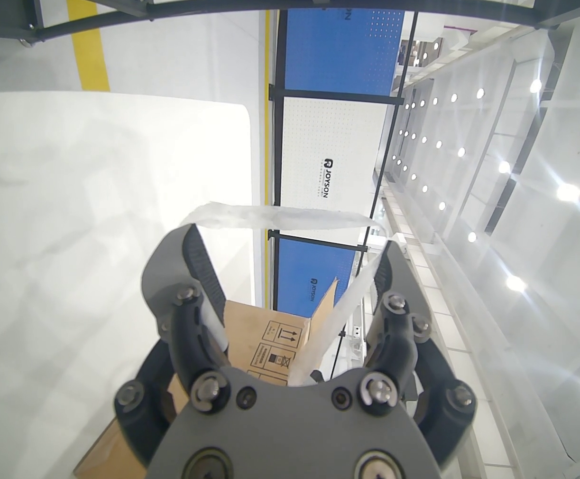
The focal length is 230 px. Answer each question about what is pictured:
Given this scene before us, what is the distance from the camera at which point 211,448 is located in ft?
0.16

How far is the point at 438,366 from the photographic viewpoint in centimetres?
7.3

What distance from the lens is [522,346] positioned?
331.8 cm

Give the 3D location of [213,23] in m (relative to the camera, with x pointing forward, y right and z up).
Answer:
(1.126, -0.408, 1.132)

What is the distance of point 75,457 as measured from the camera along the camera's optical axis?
0.17 m

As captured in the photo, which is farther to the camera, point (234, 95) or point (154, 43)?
point (234, 95)

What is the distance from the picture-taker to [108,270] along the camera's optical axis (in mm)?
184

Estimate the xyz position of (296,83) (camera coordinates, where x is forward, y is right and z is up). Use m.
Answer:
(1.970, 0.058, 1.389)

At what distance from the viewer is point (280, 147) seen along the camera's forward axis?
2.27 meters

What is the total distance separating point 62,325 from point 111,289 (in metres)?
0.04

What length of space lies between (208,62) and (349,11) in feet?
4.29

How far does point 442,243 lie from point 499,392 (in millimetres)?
3095

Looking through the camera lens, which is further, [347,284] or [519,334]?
[519,334]

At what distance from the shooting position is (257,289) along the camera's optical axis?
2.72 meters

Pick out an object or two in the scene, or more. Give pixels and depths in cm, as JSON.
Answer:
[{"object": "tape strip", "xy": [279, 217], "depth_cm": 12.5}]

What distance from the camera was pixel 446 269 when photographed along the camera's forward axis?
16.627 ft

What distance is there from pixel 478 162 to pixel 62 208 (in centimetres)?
581.2

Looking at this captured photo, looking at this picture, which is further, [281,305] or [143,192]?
[281,305]
